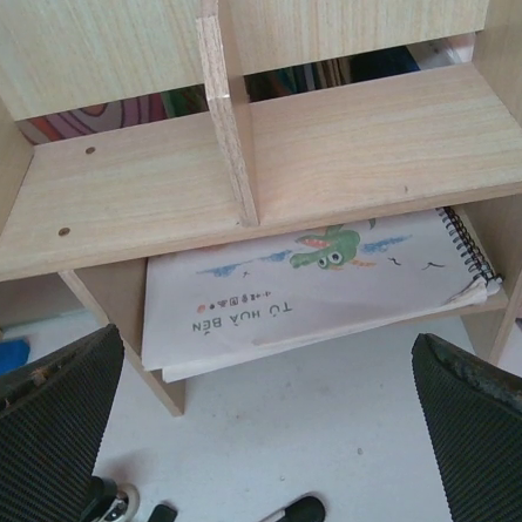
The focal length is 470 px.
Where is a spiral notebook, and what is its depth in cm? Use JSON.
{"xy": [232, 304], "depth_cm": 39.7}
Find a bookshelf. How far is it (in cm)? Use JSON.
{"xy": [486, 135], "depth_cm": 30.8}
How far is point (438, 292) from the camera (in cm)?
36.8
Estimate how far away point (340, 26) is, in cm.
32.9
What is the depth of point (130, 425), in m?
0.494
